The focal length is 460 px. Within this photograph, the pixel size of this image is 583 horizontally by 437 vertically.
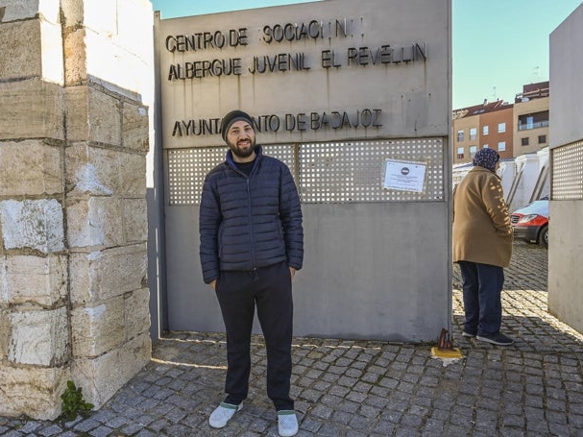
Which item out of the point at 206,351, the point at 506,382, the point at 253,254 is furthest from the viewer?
the point at 206,351

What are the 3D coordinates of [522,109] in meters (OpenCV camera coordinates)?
(25.44, -11.99, 50.71)

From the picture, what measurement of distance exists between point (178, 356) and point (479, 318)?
302 centimetres

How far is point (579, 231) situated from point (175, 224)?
4342 mm

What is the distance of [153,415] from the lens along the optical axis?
10.7 ft

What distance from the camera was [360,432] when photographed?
9.91 feet

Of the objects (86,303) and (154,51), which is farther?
(154,51)

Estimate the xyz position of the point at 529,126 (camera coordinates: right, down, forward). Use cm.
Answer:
(2619, -1015, 5053)

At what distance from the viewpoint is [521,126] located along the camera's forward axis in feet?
168

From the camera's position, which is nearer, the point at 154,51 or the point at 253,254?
the point at 253,254

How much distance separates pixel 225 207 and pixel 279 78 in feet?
6.94

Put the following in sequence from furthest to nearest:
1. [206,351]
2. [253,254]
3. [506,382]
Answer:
[206,351], [506,382], [253,254]

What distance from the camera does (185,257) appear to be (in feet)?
16.4

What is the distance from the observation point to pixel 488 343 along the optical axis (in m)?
4.55

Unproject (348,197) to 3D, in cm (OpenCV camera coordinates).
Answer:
(58, -22, 466)

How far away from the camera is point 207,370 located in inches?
158

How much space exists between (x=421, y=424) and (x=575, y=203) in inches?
130

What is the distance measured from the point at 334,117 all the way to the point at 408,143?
0.77 m

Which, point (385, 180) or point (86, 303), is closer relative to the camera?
point (86, 303)

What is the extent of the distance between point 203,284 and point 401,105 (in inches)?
110

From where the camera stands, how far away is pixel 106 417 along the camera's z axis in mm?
3231

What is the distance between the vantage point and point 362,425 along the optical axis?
122 inches

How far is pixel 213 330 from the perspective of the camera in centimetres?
502
